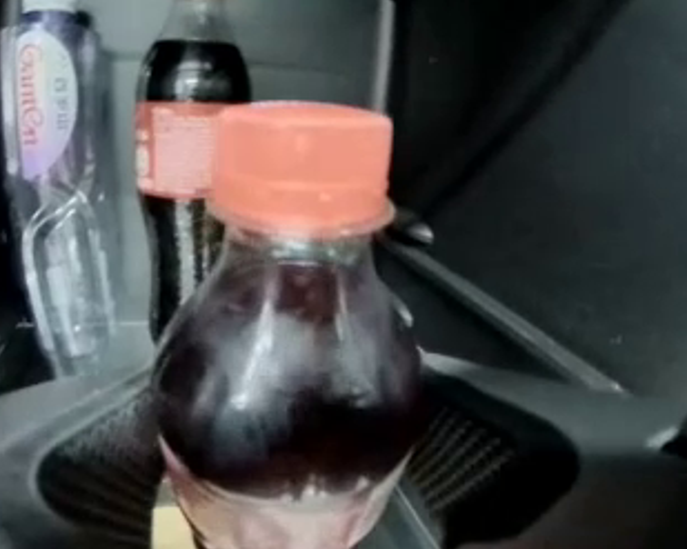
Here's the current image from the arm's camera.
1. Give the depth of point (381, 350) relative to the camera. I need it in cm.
8.8
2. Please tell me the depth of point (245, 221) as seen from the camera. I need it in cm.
6.8
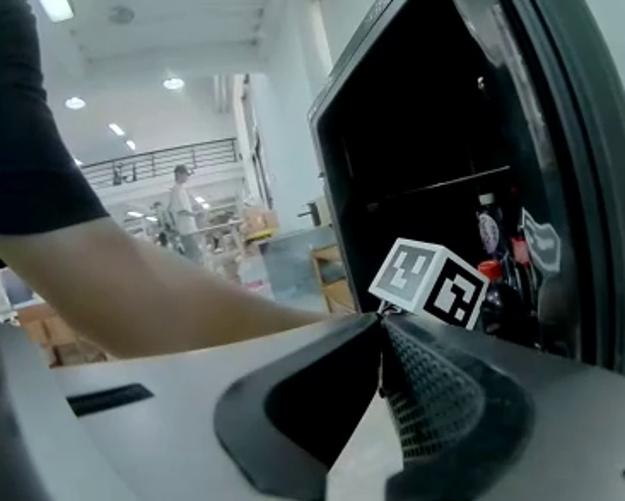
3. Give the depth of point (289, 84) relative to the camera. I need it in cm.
199.8
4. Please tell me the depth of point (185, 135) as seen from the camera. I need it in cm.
406.3
